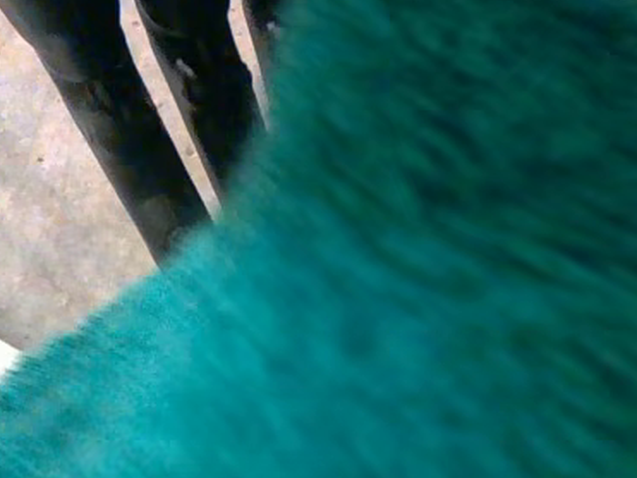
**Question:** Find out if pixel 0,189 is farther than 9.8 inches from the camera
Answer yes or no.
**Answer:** yes

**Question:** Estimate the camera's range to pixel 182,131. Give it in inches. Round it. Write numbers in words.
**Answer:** nineteen inches

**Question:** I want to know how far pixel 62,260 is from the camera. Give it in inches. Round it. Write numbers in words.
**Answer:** nineteen inches

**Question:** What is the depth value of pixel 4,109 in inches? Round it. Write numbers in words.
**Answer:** nineteen inches

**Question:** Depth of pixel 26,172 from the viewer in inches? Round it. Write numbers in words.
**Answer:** nineteen inches

